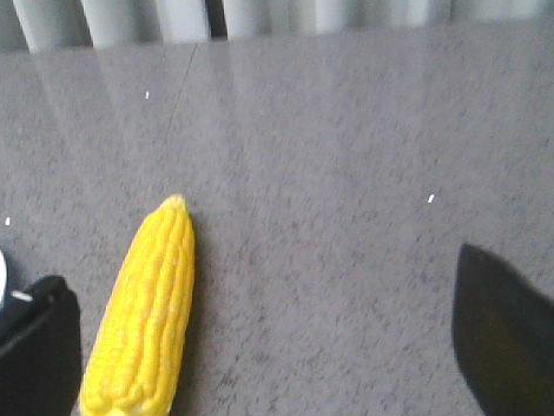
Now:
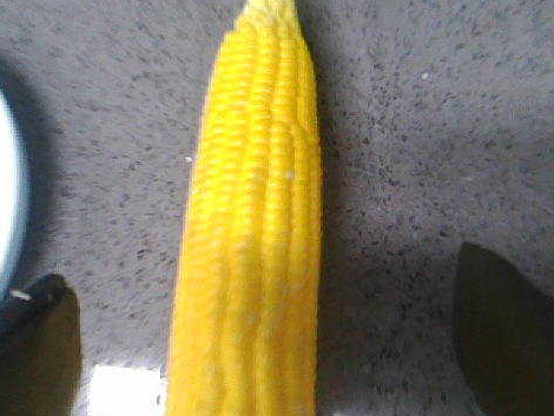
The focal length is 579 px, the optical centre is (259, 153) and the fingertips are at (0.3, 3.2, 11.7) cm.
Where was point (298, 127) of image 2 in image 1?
[182, 248]
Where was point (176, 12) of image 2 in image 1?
[117, 225]
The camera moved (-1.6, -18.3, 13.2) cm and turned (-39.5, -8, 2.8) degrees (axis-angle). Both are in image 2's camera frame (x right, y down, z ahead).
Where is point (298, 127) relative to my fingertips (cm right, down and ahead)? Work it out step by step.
Match in image 1: (182, 248)
Lens distortion: small
Corrected for the turn = (182, 248) rotated by (39.5, 8, -2.8) degrees = (256, -181)
Shift in y = -181 - 127 = -308 px
Pixels from centre = -181 - 153 = -334 px
Depth = (focal length · move down - pixels from centre · move ahead) / shift = (579 · (-18.3) - (-334) · 13.2) / (-308) = (-10595.7 - (-4408.8)) / (-308) = -6186.9 / (-308) = 20.1 cm
Right of the camera = (x - centre x) · depth / focal length = (298 - 259) · 20.1 / 579 = 1.4 cm
Down from the camera = (y - centre y) · depth / focal length = (127 - 153) · 20.1 / 579 = -0.9 cm
Offset = (right, down, depth) - fingertips = (1.4, -0.9, 20.1) - (0.3, 3.2, 11.7) = (1.1, -4.1, 8.4) cm
Is that point where the fingertips would close? no
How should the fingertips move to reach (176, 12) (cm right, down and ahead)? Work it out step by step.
Match in image 1: (117, 225)
Lens distortion: small
Corrected for the turn = (117, 225) rotated by (39.5, 8, -2.8) degrees = (180, -205)
Shift in y = -205 - 12 = -217 px
Pixels from centre = -205 - 153 = -358 px
Depth = (focal length · move down - pixels from centre · move ahead) / shift = (579 · (-18.3) - (-358) · 13.2) / (-217) = (-10595.7 - (-4725.6)) / (-217) = -5870.1 / (-217) = 27.1 cm
Right of the camera = (x - centre x) · depth / focal length = (176 - 259) · 27.1 / 579 = -3.9 cm
Down from the camera = (y - centre y) · depth / focal length = (12 - 153) · 27.1 / 579 = -6.6 cm
Offset = (right, down, depth) - fingertips = (-3.9, -6.6, 27.1) - (0.3, 3.2, 11.7) = (-4.2, -9.8, 15.4) cm
Is that point where the fingertips would close? no
